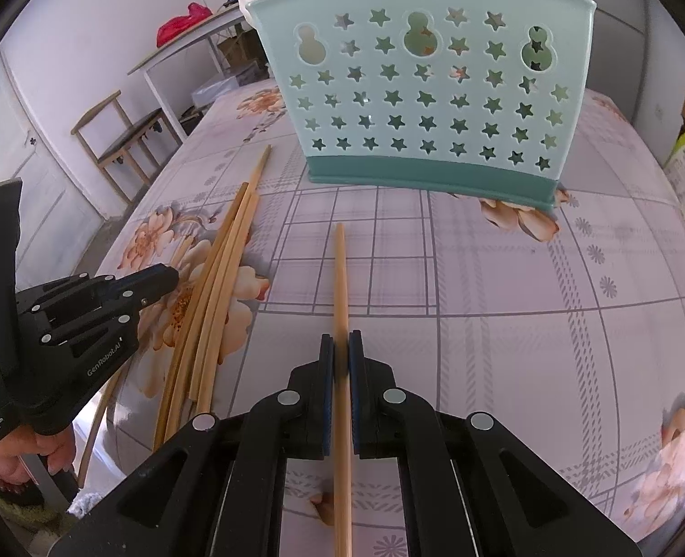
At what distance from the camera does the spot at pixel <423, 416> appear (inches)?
2.6 inches.

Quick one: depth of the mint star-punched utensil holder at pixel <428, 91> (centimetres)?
11.8 centimetres.

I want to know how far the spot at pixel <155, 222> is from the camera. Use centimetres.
23.9 centimetres.

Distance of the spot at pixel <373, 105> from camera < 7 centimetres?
No.

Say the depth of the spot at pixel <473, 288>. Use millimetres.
131 millimetres.

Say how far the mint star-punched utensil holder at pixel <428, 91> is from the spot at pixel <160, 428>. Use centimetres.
23.3 centimetres.

